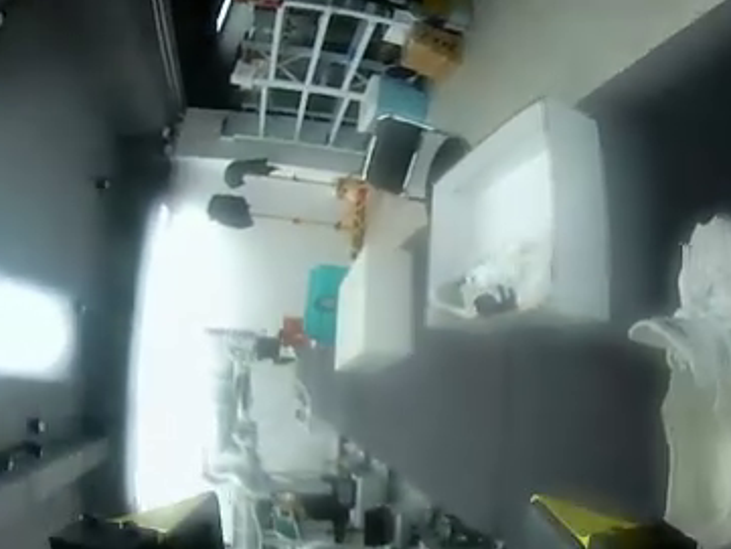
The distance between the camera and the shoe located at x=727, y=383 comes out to 0.214 m.
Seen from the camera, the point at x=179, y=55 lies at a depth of 4.071 m.
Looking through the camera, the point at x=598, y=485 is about 0.417 m away.
